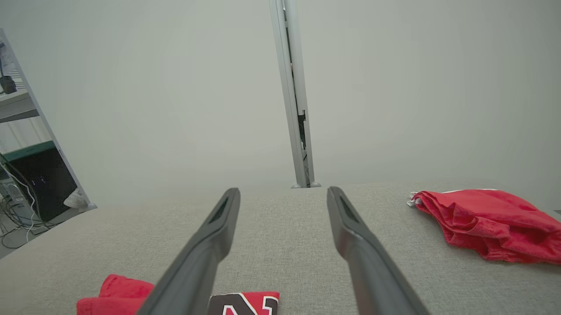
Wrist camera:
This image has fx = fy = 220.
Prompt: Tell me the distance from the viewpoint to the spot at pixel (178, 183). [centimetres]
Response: Maybe 85 centimetres.

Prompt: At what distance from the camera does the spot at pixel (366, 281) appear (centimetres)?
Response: Depth: 6 centimetres.

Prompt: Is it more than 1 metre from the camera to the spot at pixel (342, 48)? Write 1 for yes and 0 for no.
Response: 0

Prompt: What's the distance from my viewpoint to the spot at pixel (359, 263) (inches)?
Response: Approximately 3 inches.

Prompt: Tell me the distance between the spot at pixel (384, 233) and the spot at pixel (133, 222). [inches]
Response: That's roughly 20 inches.

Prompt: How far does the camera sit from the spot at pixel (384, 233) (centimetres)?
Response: 30 centimetres from the camera.

